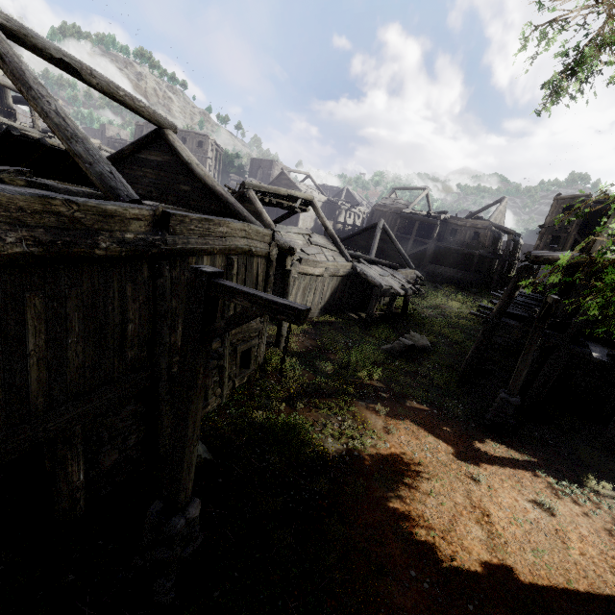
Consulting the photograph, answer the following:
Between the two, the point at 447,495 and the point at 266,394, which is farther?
the point at 266,394

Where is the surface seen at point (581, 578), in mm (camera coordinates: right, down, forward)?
(5381, 5324, 6031)

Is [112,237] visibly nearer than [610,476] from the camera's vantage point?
Yes

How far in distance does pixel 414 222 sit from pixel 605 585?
3602cm

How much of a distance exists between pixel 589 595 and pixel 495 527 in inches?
63.6

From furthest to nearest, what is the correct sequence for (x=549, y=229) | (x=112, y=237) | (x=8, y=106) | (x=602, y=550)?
1. (x=549, y=229)
2. (x=8, y=106)
3. (x=602, y=550)
4. (x=112, y=237)

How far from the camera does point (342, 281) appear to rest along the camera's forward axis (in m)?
18.5

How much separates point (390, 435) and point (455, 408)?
131 inches

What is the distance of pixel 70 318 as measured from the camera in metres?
4.29

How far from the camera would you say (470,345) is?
16766 mm

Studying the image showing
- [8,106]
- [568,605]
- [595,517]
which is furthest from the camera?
[8,106]

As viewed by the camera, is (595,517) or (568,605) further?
(595,517)

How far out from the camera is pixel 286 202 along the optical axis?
58.9 ft

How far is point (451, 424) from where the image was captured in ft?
33.5

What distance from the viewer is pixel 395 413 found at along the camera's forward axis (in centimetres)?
1016

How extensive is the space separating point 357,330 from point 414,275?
1151 centimetres

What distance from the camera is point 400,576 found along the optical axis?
544 centimetres

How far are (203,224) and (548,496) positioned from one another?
10805 millimetres

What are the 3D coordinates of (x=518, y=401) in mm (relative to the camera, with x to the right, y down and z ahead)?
(6854, 3044, 9992)

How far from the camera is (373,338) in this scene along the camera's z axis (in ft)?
53.1

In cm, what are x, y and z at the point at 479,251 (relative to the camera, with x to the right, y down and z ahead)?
(1760, -574, 3138)

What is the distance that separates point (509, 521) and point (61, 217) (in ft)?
33.5

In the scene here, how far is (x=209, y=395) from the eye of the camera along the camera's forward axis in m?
8.12
